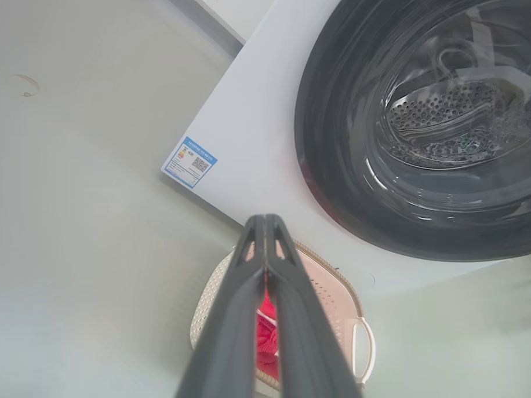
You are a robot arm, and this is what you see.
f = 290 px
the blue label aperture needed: 2.7 inches
